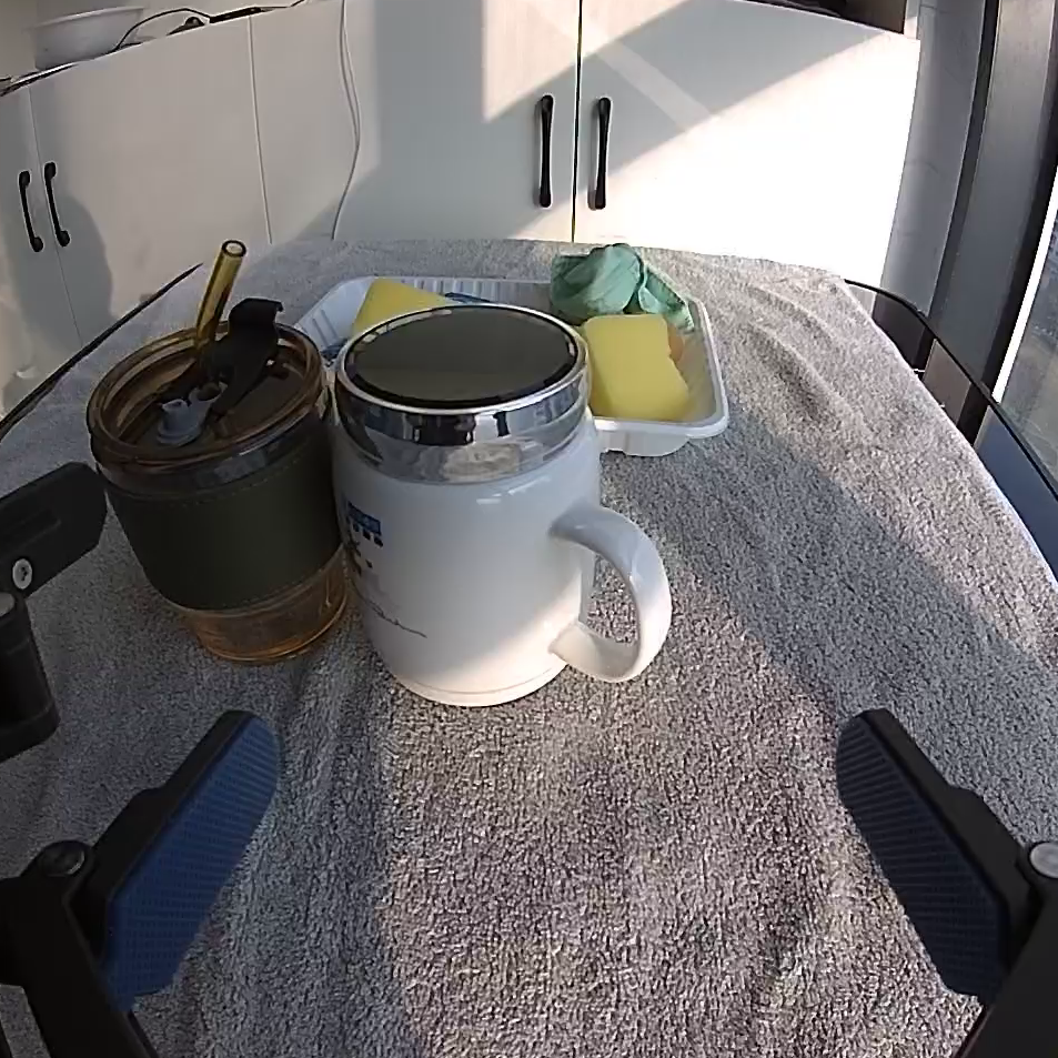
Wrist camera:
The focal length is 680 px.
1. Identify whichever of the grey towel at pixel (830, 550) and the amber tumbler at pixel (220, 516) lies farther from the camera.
I'd go with the grey towel.
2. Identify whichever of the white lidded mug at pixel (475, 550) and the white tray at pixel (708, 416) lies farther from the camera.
I'd go with the white tray.
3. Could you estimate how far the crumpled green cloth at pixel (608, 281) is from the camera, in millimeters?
The depth is 400 millimeters.
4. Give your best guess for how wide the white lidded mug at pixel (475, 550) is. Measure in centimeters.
8.1 centimeters, roughly.
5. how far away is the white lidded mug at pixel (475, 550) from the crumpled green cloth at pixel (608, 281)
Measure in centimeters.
Around 26.6 centimeters.
